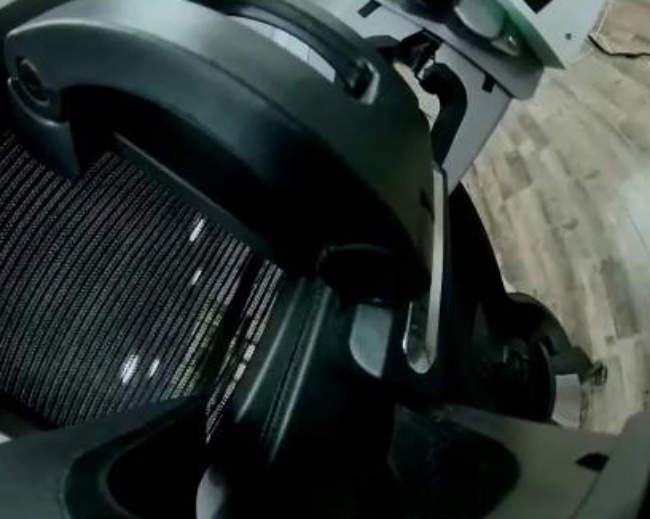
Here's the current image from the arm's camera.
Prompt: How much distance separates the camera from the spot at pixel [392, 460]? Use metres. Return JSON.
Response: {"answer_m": 0.08}

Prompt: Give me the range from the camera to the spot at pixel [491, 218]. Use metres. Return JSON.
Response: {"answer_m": 1.63}

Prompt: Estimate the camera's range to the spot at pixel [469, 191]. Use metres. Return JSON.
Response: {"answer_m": 1.97}

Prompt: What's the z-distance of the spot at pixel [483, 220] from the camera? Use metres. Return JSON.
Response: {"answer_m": 1.70}

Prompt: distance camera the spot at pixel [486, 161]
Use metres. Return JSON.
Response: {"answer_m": 1.89}

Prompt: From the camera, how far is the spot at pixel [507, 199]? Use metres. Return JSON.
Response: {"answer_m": 1.55}

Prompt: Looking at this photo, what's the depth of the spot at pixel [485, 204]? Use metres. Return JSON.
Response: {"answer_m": 1.74}

